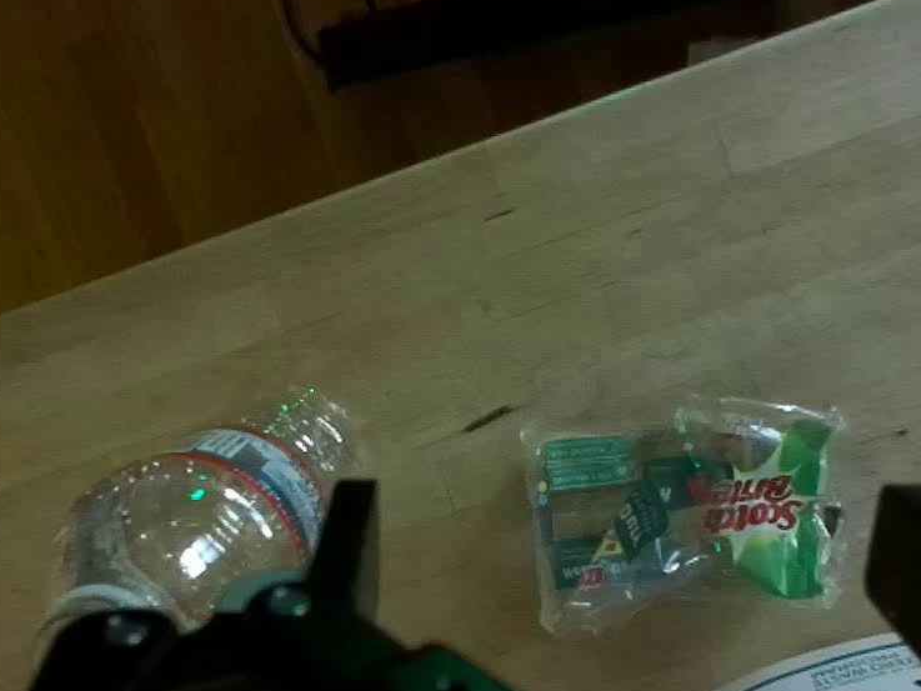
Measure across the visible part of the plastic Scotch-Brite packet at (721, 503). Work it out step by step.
True size ≈ 11.6 cm
Endpoints: (536, 530), (826, 488)
Apparent size = √((826 - 536)² + (530 - 488)²) = 293 px
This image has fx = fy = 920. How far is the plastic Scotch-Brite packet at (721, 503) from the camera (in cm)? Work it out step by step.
Distance from the camera = focal length × true size / apparent size = 920 × 11.6 / 293 = 36.4 cm
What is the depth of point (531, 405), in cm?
37.3
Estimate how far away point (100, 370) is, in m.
0.379
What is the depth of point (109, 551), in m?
0.216
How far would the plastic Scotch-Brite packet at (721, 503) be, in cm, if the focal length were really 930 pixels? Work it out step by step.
Distance from the camera = focal length × true size / apparent size = 930 × 11.6 / 293 = 36.8 cm
